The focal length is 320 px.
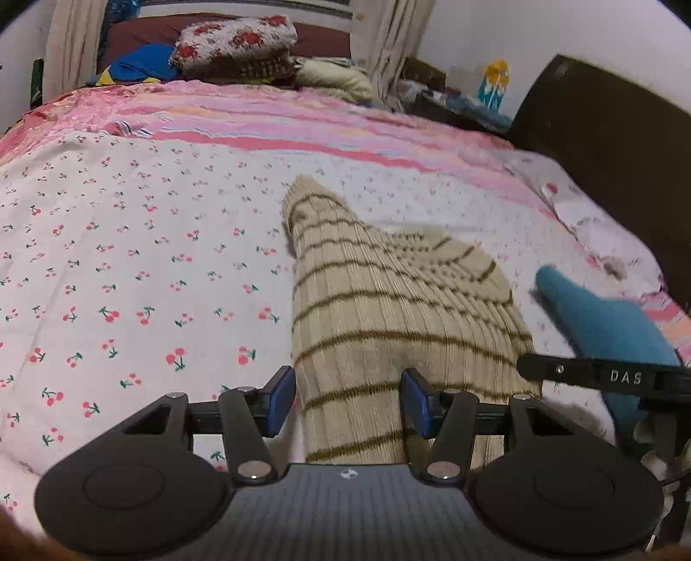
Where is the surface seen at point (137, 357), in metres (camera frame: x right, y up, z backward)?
(-0.133, -0.036, -0.169)

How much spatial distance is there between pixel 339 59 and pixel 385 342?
1.638 meters

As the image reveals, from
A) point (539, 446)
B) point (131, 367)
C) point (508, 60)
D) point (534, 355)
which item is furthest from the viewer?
point (508, 60)

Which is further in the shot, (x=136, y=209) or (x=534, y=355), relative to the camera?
(x=136, y=209)

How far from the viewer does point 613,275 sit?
0.572 meters

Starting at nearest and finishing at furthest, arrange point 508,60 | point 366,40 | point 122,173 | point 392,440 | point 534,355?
1. point 392,440
2. point 534,355
3. point 122,173
4. point 508,60
5. point 366,40

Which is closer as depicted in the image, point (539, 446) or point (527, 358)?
point (539, 446)

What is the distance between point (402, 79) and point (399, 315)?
205.5cm

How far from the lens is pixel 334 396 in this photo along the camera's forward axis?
14.5 cm

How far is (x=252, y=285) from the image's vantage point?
0.247 meters

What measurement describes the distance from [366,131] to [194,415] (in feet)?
2.353

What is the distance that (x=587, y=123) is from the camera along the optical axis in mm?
854

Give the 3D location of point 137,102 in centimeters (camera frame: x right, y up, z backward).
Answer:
(-51.1, 48.2, -54.6)

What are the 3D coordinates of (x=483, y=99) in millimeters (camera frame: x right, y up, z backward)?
(783, 1157, -1471)

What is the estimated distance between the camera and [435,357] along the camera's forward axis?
164 millimetres

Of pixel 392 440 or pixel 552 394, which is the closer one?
pixel 392 440

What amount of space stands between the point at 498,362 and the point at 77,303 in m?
0.298

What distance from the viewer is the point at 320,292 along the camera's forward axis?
0.181 m

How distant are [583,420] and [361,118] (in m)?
0.815

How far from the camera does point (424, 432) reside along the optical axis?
0.100 m

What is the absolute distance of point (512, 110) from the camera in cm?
137.8

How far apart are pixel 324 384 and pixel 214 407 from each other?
6.4 cm

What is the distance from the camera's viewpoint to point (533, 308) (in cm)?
34.3
